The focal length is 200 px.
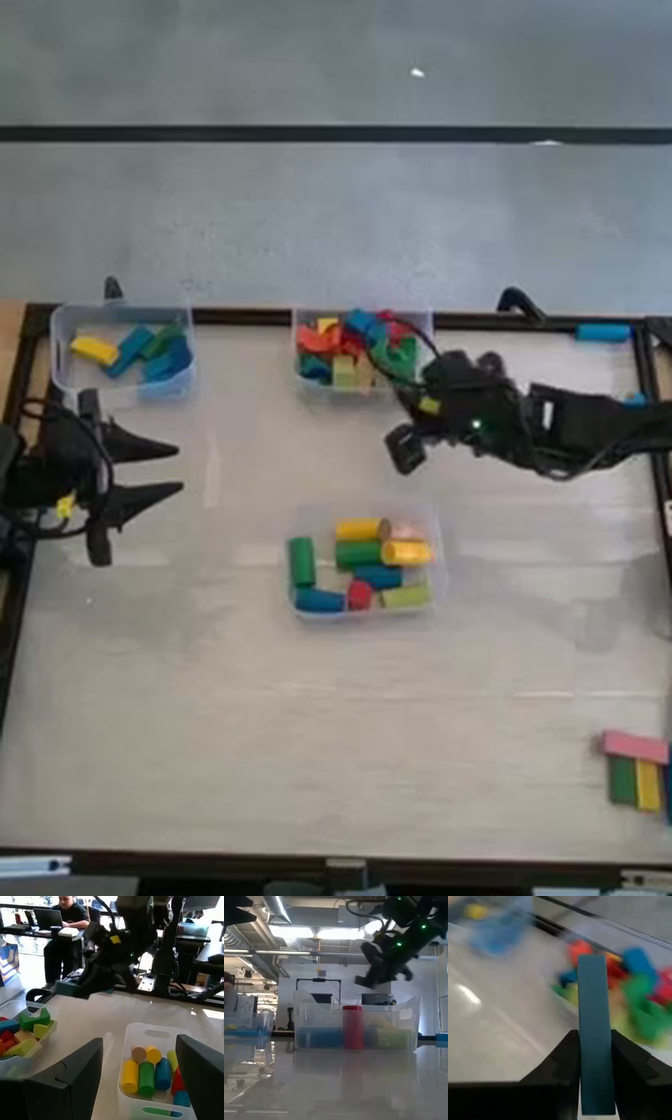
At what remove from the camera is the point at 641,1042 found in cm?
19.7

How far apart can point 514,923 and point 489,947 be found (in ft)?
0.208

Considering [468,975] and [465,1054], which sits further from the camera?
[468,975]

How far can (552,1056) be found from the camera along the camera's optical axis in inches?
2.91

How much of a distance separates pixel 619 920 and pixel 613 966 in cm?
180.4

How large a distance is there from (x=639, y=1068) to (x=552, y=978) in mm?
292

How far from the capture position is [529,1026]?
29.6 cm

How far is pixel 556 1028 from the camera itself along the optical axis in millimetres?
289

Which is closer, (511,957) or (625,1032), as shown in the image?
(625,1032)

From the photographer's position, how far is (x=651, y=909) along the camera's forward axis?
6.172 ft

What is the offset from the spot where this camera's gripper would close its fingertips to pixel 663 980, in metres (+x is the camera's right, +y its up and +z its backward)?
(0.109, 0.051, -0.130)

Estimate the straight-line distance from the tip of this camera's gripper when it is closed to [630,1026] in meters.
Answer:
0.108

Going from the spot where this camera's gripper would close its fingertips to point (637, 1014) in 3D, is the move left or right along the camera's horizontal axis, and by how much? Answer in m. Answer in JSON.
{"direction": "right", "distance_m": 0.060}

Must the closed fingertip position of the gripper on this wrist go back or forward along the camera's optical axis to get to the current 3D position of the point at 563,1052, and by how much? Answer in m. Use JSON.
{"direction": "back", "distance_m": 0.031}

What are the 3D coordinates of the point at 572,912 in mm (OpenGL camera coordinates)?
(128, 940, -1984)

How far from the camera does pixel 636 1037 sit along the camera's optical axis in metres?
0.198

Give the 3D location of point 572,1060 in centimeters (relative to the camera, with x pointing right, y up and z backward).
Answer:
(0.4, -1.8, -7.1)

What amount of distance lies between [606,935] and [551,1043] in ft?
0.589

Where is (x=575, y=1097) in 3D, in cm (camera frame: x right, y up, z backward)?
(0.6, -3.5, -7.9)

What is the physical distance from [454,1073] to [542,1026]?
0.128 m

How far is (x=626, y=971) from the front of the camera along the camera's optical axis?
0.255 meters

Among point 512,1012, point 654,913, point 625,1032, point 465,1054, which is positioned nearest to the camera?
point 625,1032

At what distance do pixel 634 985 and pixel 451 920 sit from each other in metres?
0.446

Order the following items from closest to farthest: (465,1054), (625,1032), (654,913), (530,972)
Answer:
(625,1032) → (465,1054) → (530,972) → (654,913)

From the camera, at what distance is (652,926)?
173.3 cm

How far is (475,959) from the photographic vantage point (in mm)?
399

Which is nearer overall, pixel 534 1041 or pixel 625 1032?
pixel 625 1032
